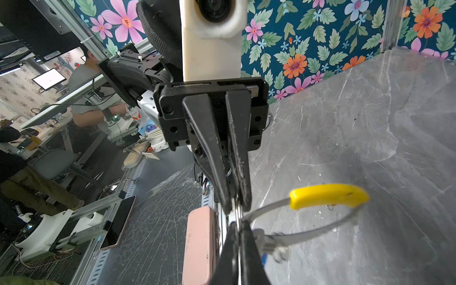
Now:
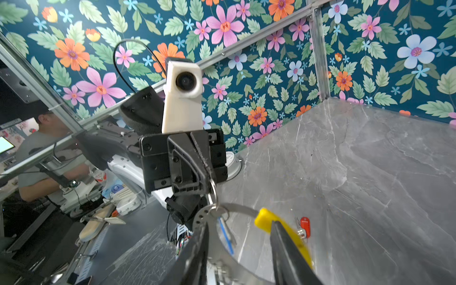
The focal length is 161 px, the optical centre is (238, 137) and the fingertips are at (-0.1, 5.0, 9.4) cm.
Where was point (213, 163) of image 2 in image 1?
[251, 127]
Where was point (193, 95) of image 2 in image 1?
[228, 33]
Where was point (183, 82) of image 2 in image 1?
[211, 3]
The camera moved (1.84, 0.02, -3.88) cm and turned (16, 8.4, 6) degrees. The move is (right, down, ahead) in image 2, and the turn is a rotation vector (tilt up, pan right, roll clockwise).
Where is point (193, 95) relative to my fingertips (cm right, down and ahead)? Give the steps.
In image 1: (228, 33)
Lens distortion: small, but non-square pixels can throw off triangulation
Depth ≈ 18.3 cm
Right of the camera ≈ -5.2 cm
Down from the camera ≈ -4.5 cm
From the fingertips = (right, down, depth) - fingertips = (-5.2, -4.5, 18.3) - (-0.1, 5.0, 9.4) = (-5.1, -9.5, 8.9) cm
Would the fingertips close on that exact spot? no
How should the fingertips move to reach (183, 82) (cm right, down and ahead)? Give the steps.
In image 1: (211, 3)
Lens distortion: small, but non-square pixels can throw off triangulation
Depth ≈ 17.5 cm
Right of the camera ≈ -6.0 cm
Down from the camera ≈ -5.7 cm
From the fingertips = (right, down, depth) - fingertips = (-6.0, -5.7, 17.5) - (-0.1, 5.0, 9.4) = (-5.9, -10.7, 8.1) cm
Would the fingertips close on that exact spot? no
